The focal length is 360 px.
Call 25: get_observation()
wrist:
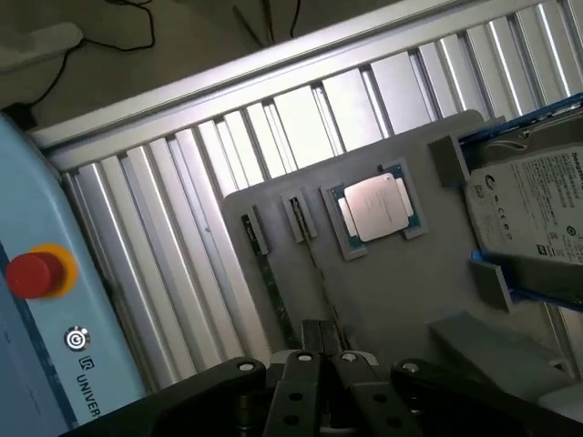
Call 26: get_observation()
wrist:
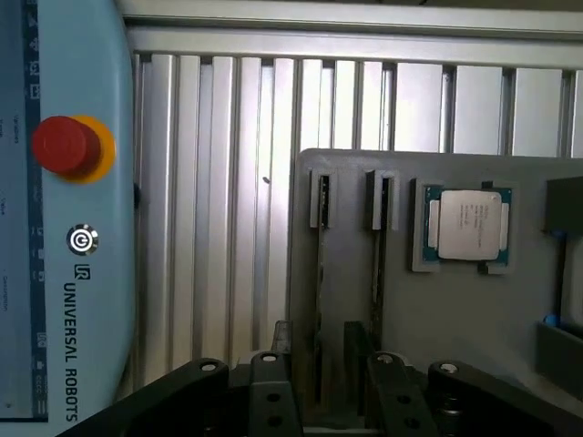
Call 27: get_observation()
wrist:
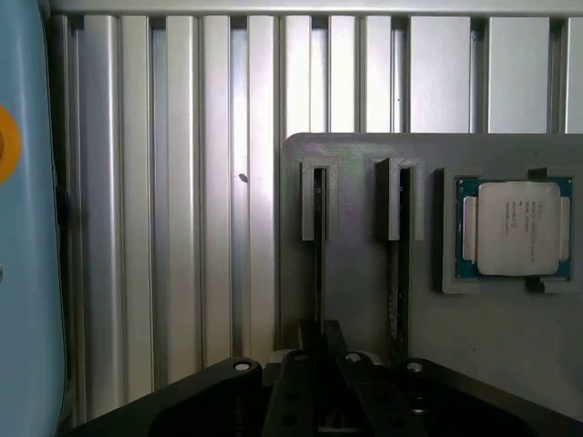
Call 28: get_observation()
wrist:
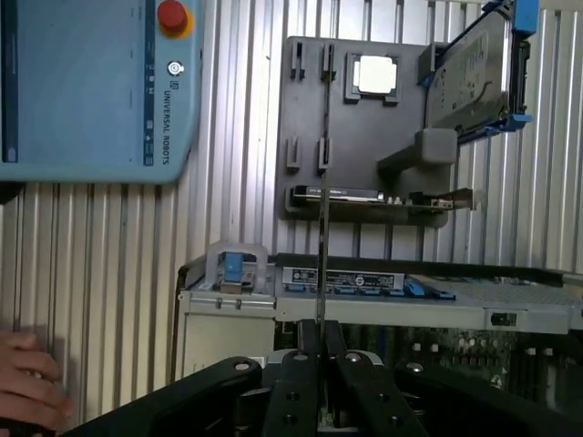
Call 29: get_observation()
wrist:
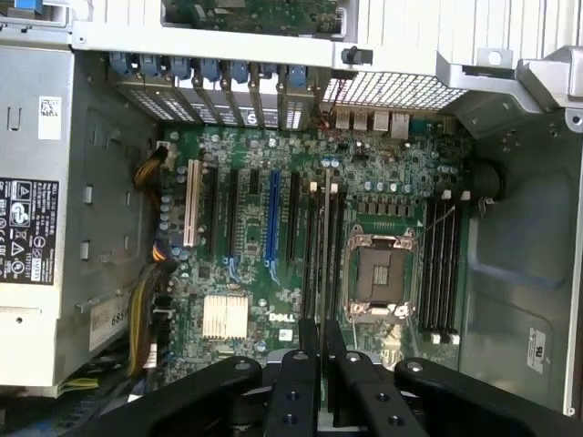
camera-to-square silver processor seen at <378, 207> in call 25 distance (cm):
25.6
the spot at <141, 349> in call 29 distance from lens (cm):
29.5
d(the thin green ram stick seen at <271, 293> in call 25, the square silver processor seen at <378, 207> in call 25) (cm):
10.3
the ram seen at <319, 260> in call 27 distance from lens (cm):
16.7
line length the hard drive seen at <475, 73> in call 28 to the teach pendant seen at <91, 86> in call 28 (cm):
39.1
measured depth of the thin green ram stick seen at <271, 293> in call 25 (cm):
27.4
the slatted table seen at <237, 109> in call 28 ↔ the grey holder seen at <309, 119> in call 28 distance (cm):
8.7
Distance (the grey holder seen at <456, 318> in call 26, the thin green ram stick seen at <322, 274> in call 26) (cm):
9.3
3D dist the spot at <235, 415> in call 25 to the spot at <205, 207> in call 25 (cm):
20.0
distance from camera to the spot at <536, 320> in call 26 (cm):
23.1
